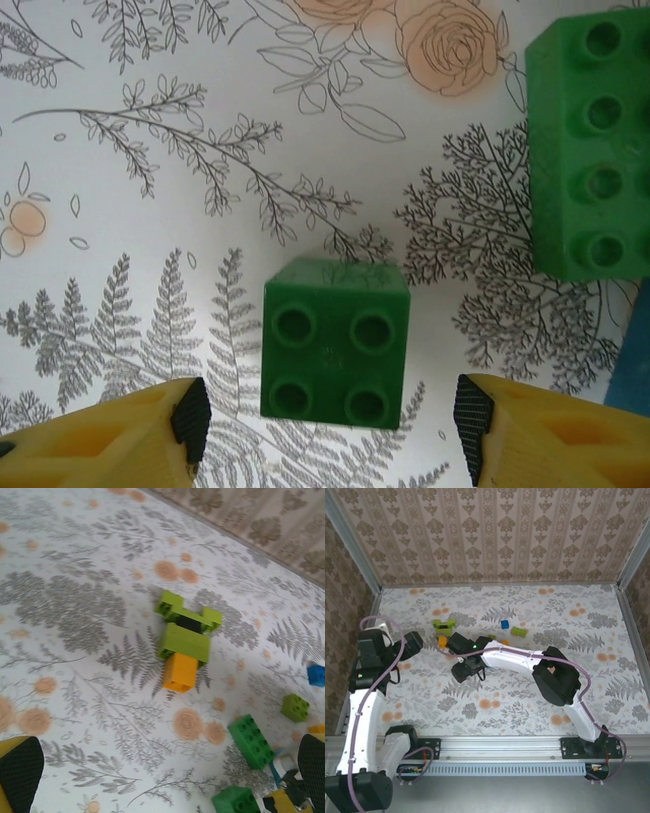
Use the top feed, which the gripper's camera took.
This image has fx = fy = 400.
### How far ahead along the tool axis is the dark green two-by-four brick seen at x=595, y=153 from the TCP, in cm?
~2.4 centimetres

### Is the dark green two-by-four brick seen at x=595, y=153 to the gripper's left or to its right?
right

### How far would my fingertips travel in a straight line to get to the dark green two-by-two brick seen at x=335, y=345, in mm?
~17 millimetres

